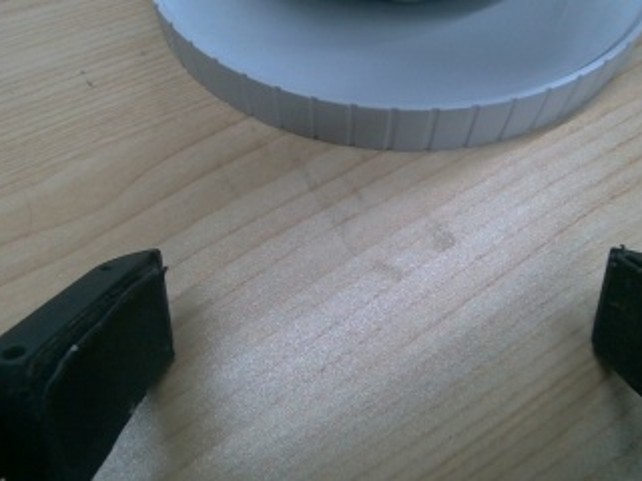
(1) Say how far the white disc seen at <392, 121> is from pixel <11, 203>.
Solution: 10.8 centimeters
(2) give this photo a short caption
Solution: open gripper over a wooden surface
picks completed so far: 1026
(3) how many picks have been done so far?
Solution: 1026 picks
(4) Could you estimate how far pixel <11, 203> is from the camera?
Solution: 12.3 centimeters
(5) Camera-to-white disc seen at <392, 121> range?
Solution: 11.7 centimeters
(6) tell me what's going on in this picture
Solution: a close-up view looks down on a light wood-grain surface with a few faint smudges on it. a pale grey round object with a ridged rim sits at the top, partly cut off, with something dark just visible on it. two black gripper fingers poke in from the left and right edges.
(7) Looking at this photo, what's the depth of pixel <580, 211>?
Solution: 11.6 centimeters
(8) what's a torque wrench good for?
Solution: it lets you tighten a bolt or nut to a set amount of torque.
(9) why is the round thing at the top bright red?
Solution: it's not red, it's a pale grey
